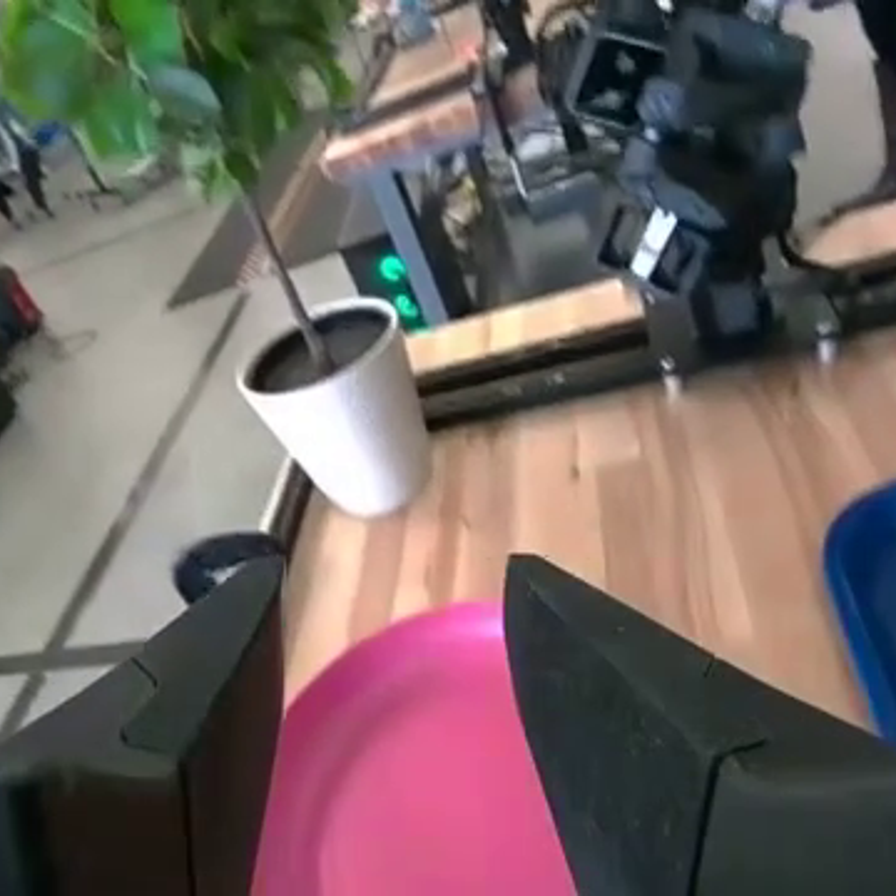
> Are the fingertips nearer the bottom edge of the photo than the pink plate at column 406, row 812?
No.
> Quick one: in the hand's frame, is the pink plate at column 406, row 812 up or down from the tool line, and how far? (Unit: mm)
Down by 289 mm.
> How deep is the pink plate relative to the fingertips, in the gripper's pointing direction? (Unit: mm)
Approximately 262 mm.
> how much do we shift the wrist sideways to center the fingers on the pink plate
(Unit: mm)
Right by 31 mm.
